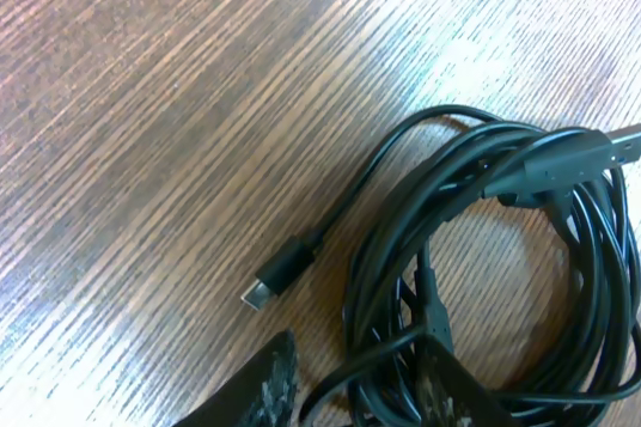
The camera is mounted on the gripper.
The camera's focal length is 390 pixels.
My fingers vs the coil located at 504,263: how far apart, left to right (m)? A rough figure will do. Right: 0.05 m.
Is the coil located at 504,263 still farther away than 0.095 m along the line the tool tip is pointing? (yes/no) No.
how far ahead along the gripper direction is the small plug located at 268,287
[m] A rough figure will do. 0.02 m.
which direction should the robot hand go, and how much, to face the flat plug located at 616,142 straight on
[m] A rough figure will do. Right: 0.08 m / up: 0.04 m.
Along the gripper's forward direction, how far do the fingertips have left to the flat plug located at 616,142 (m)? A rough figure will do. 0.04 m.
